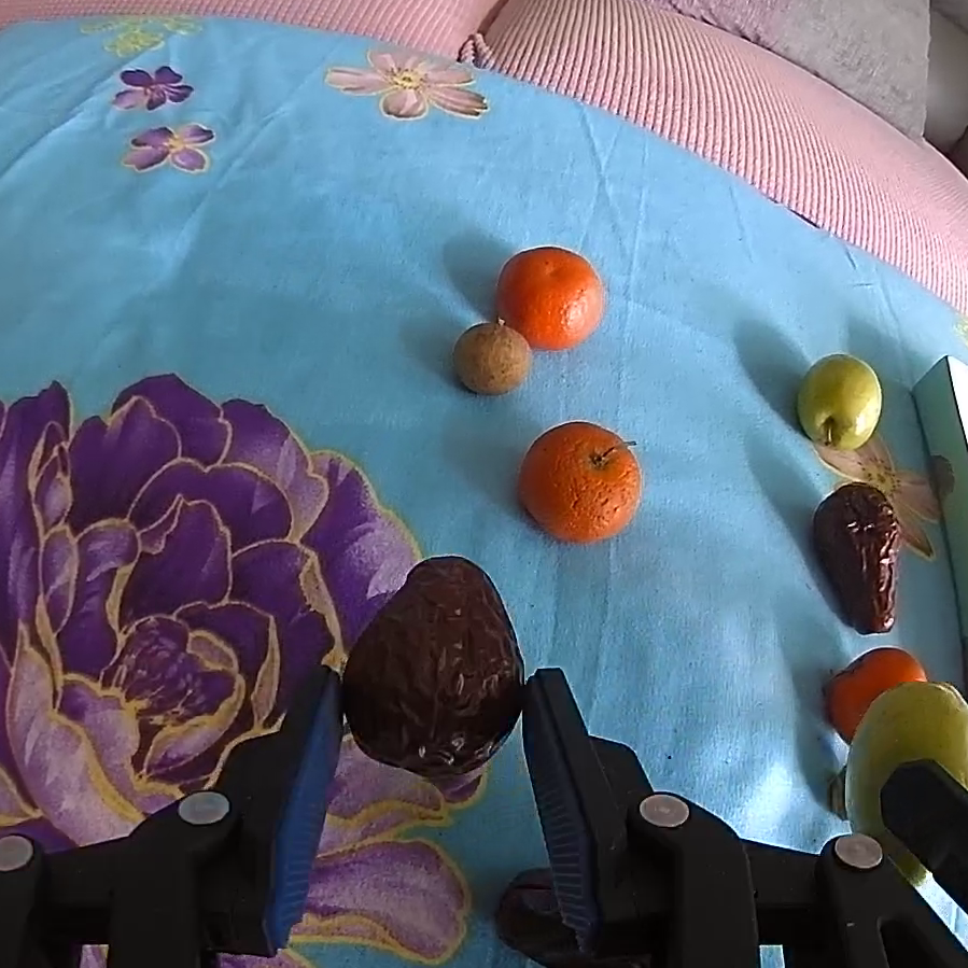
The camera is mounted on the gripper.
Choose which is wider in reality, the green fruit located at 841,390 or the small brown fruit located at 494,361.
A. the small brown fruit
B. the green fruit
B
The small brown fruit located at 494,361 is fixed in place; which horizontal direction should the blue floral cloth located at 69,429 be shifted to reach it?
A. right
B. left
A
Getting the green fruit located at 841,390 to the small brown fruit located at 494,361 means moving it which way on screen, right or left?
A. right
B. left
B
